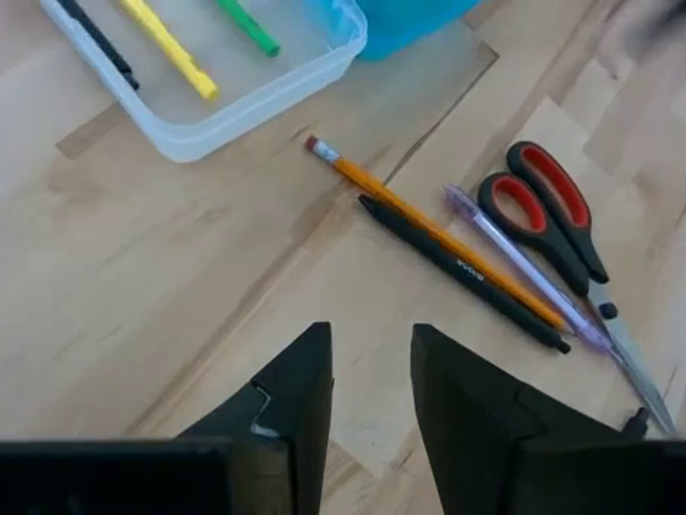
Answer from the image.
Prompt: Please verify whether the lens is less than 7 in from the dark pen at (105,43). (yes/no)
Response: No

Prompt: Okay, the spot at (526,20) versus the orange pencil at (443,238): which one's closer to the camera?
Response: The orange pencil at (443,238), by the look of it.

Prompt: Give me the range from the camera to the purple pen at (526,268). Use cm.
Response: About 28.1 cm from the camera.

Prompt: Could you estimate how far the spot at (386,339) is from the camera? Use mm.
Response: The camera is 246 mm from the spot at (386,339).

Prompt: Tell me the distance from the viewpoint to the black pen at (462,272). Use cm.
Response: About 26.6 cm from the camera.

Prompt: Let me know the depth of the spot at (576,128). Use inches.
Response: Looks like 13.8 in.

